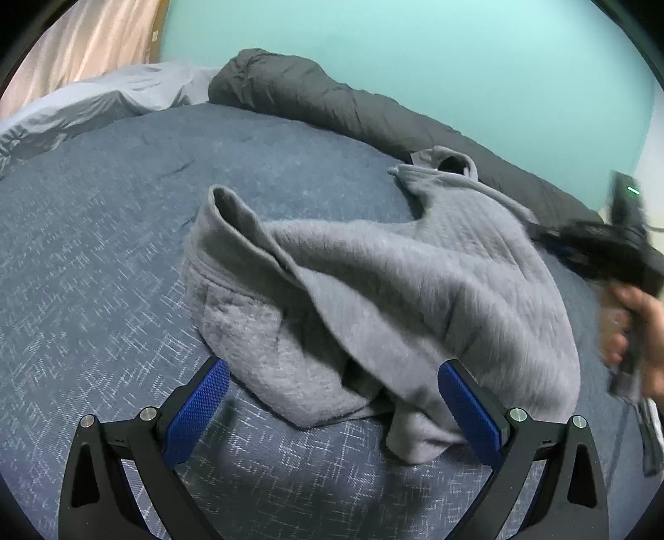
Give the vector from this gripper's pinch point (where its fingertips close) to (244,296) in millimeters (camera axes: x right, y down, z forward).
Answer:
(-52, -26, 15)

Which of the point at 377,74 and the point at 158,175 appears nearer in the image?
the point at 158,175

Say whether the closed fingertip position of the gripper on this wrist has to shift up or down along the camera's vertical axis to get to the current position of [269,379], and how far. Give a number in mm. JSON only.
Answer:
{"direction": "down", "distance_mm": 21}

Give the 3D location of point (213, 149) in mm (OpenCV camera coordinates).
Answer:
(-227, -250, 399)

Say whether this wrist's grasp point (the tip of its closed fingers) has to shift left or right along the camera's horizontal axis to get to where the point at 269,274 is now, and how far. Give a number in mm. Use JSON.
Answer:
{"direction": "left", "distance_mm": 34}

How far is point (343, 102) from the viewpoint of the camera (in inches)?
26.19

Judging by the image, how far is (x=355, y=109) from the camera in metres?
0.67

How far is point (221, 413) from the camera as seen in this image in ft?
0.43

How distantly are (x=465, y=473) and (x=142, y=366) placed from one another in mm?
254

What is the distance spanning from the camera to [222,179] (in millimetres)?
324

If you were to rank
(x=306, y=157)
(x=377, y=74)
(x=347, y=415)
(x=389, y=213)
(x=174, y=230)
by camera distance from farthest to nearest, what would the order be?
1. (x=377, y=74)
2. (x=306, y=157)
3. (x=389, y=213)
4. (x=174, y=230)
5. (x=347, y=415)

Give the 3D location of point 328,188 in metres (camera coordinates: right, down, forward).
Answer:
(-0.008, -0.154, 0.405)

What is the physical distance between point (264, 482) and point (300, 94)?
0.89 metres

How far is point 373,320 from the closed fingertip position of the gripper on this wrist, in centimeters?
2.6

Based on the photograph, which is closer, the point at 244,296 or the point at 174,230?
the point at 244,296

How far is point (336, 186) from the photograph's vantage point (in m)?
0.42

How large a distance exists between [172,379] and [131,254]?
0.415ft

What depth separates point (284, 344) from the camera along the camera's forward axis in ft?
0.48

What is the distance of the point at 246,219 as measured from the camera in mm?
128

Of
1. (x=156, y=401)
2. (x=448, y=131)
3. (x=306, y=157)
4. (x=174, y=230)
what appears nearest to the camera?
(x=156, y=401)

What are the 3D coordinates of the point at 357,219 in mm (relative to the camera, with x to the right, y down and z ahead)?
(34, -89, 354)

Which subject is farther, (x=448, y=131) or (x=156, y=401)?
(x=448, y=131)

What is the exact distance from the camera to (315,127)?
0.71 metres

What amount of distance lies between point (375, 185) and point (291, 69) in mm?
598

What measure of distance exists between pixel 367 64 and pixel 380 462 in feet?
4.05

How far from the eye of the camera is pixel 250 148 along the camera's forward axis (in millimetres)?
447

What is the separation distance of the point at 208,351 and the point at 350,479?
0.13 m
